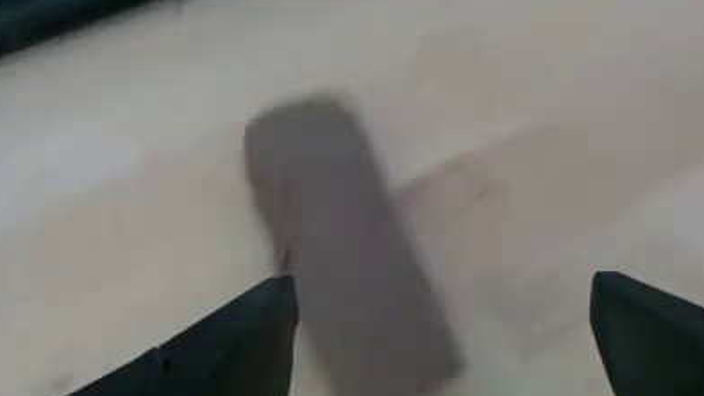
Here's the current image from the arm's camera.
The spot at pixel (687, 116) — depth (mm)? 235 mm
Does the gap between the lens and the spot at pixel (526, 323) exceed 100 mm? yep
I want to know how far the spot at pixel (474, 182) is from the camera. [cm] 22.7 cm
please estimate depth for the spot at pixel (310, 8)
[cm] 24.7 cm
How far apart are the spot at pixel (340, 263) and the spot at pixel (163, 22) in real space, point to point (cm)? 12.5 cm
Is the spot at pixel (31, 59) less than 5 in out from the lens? nope
